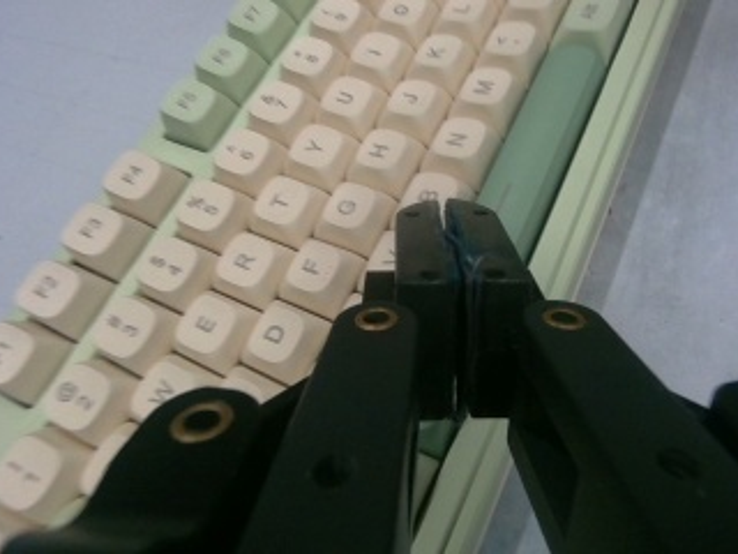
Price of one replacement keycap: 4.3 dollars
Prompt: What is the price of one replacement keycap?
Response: 4.3 dollars

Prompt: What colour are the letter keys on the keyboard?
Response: The letter keys are cream.

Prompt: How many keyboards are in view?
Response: One keyboard

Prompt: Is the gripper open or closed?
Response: It is closed.

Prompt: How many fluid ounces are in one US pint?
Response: 16 fluid ounces

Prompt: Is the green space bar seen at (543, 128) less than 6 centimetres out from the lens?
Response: No.

